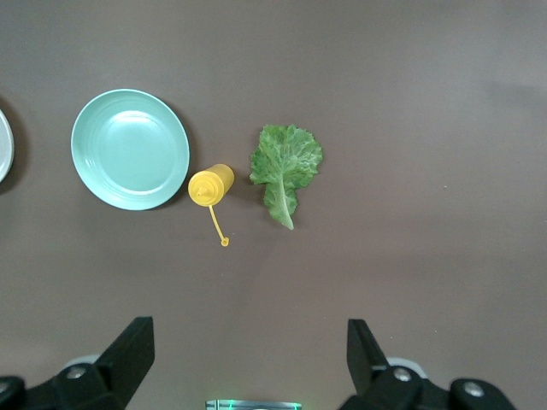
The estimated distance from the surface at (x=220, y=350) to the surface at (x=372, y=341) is 591 millimetres.
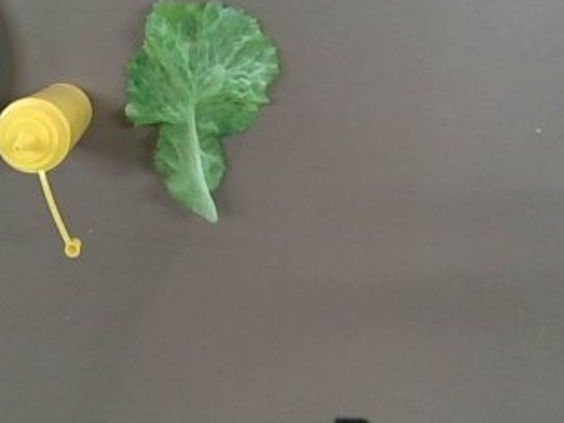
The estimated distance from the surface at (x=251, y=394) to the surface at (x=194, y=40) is 317 millimetres.
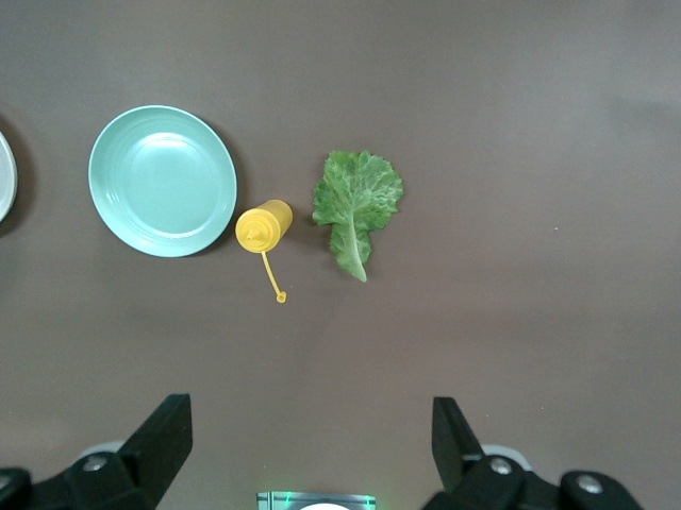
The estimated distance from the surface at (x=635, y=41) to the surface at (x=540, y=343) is 416 millimetres.
